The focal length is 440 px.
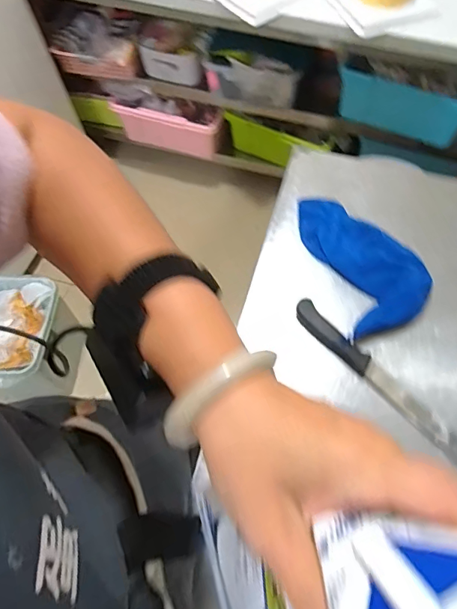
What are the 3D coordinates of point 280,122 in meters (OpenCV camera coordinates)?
(0.170, -0.597, 1.337)

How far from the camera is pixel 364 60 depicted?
1.08 m

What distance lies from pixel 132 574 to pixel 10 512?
17.6 cm

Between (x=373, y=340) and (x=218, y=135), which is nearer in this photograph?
(x=373, y=340)

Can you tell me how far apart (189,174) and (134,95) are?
0.37 metres

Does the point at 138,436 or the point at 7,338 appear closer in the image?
the point at 138,436

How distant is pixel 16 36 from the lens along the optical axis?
4.093 ft

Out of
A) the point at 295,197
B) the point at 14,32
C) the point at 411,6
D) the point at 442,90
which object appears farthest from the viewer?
the point at 14,32

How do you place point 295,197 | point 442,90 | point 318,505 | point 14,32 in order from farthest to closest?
point 14,32
point 442,90
point 295,197
point 318,505

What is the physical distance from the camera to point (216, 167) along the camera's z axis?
1646 millimetres

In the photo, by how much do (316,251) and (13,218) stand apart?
0.49 m

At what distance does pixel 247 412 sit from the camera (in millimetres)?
199

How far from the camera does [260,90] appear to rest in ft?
3.99

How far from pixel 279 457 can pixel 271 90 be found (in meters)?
1.25

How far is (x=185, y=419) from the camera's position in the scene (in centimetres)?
21.1

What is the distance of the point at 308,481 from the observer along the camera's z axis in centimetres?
18.2

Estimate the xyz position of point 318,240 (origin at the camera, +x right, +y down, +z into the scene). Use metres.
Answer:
(0.138, -0.100, 0.649)

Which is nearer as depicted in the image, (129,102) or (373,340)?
(373,340)

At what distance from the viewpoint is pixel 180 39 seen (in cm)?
124.7

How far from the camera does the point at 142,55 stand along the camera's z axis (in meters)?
1.27

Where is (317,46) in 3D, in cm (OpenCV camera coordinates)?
(23.4, -68.2, 104.6)

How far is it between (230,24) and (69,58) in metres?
0.58

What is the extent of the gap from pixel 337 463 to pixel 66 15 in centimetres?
159.0
